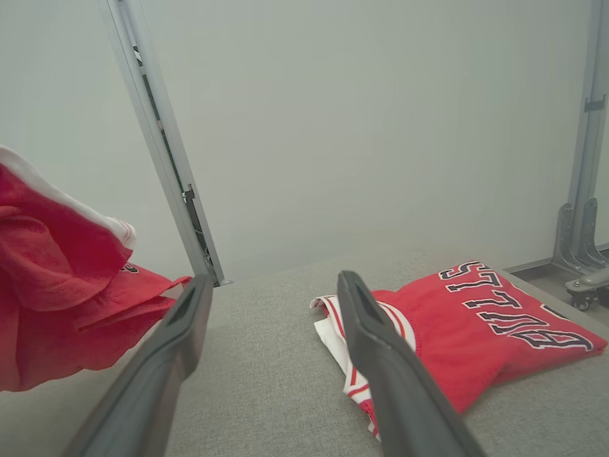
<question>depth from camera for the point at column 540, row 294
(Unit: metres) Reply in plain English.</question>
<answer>The range from the camera to the point at column 540, row 294 is 0.352m.</answer>
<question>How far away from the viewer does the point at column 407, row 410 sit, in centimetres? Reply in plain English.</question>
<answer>The distance between the lens and the point at column 407, row 410 is 6.2cm.</answer>
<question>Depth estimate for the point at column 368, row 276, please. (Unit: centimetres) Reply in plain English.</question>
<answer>Seen from the camera, the point at column 368, row 276 lies at a depth of 43.0cm.</answer>
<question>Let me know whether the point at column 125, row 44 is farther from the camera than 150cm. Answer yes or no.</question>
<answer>no</answer>
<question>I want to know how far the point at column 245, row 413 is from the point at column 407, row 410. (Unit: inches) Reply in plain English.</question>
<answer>The 3D distance between the point at column 245, row 413 and the point at column 407, row 410 comes to 8.7in.</answer>
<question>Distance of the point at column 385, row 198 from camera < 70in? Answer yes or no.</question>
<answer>yes</answer>
